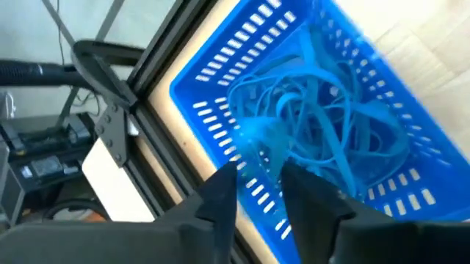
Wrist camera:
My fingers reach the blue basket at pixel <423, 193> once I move 9.0 cm right, 1.8 cm down and 1.1 cm forward.
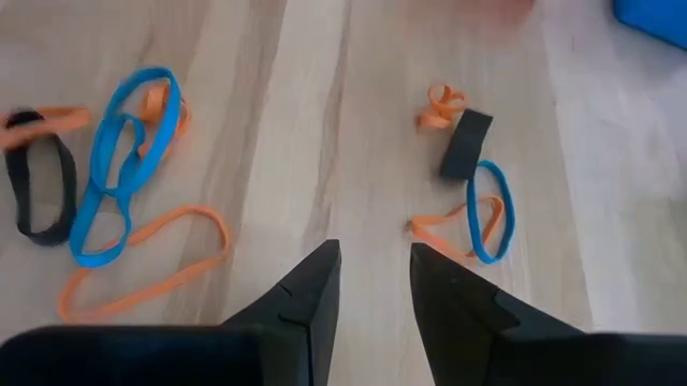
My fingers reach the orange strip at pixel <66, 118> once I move 13.5 cm left, 3.3 cm up and 6.0 cm forward.
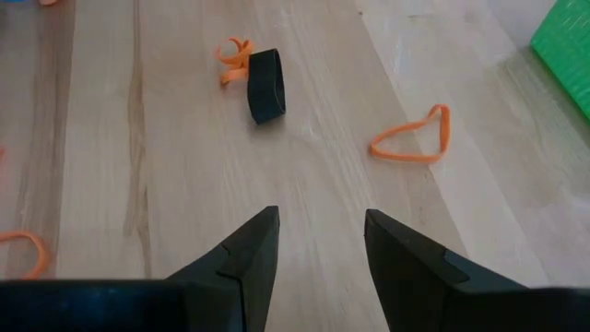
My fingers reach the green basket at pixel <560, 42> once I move 21.1 cm right, 6.7 cm up and 17.6 cm forward.
